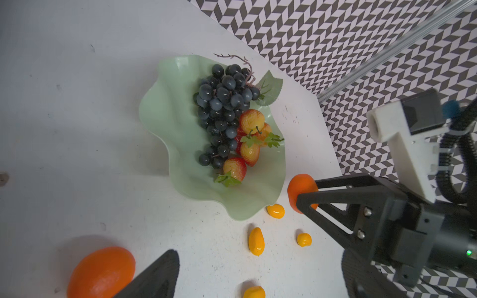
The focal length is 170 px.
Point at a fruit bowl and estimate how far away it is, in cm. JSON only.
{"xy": [168, 109], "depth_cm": 20.3}
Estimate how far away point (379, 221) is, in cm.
13.3
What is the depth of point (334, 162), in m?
0.653
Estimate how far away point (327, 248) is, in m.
0.416
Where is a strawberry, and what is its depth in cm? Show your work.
Location: (252, 118)
Edge pixels: (239, 121), (264, 121)
Span in pixels = 264 - 239 = 25 px
Real span ≈ 3.7 cm
Depth = focal length · real span / span in pixels = 170 · 3.7 / 25 = 25.2 cm
